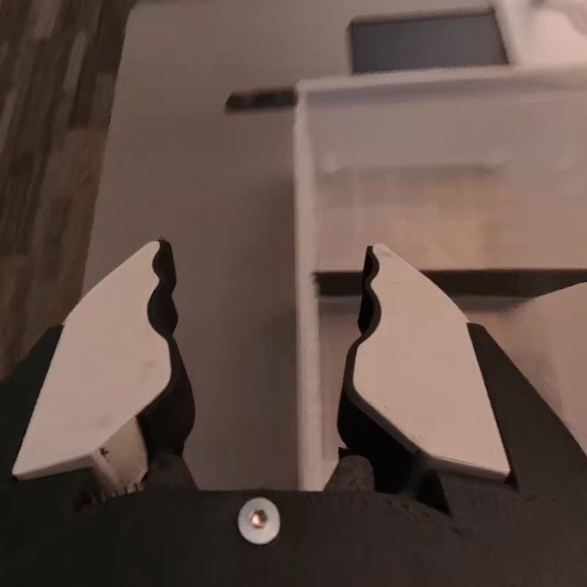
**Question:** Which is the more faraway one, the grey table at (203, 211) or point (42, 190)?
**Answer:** point (42, 190)

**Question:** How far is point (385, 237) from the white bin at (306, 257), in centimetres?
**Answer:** about 12.2 cm

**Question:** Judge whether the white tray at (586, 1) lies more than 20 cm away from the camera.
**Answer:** yes

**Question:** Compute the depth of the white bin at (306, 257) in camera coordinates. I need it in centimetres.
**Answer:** about 24.7 cm

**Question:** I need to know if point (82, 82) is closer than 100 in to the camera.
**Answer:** yes

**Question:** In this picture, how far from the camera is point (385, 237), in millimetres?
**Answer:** about 338 mm

